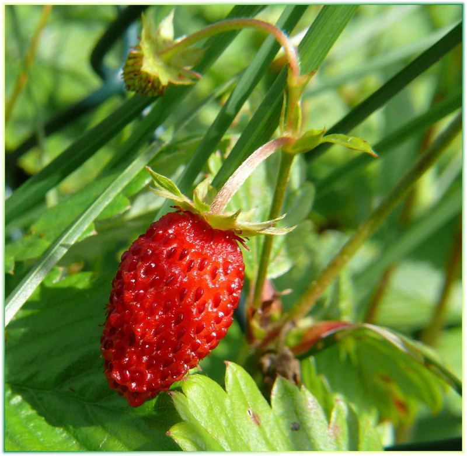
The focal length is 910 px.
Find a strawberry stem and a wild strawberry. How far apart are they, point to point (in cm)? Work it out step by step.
Strawberry stem: pixel (366, 230), depth ≈ 9.2 cm
Wild strawberry: pixel (174, 295), depth ≈ 7.2 cm
Gap in the image plane ≈ 1.9 cm
Depth gap = 9.2 − 7.2 = 2.0 cm
Distance = √(gap in the image plane² + depth gap²) = √(1.9² + 2.0²) = 2.8 cm
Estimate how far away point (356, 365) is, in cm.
10.7
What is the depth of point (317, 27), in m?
0.08
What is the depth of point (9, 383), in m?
0.08
